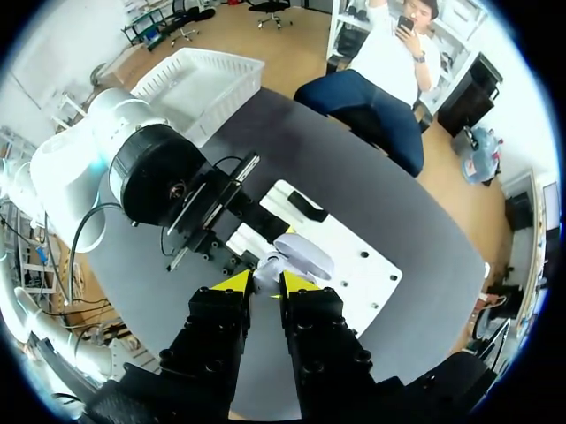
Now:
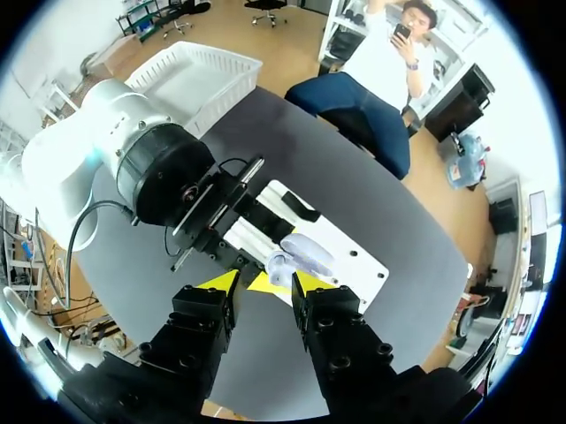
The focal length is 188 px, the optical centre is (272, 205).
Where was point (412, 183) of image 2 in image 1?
[427, 180]
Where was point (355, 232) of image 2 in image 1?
[365, 232]
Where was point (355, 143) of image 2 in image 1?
[368, 141]
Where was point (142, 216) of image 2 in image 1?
[132, 215]
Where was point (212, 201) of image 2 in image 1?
[206, 200]
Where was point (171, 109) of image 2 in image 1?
[176, 114]
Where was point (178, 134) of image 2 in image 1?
[163, 133]
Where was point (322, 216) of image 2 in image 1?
[330, 216]
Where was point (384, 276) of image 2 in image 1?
[397, 278]
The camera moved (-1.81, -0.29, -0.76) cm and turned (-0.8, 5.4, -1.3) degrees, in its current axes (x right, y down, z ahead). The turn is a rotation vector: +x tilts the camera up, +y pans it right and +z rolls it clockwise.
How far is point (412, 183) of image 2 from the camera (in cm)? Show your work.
Same point in image 1: (427, 180)
Lens distortion: too large to triangulate
Depth by eye ≈ 120.1 cm
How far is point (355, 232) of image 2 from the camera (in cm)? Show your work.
Same point in image 1: (365, 232)
Lens distortion: too large to triangulate
Depth by eye ≈ 33.0 cm
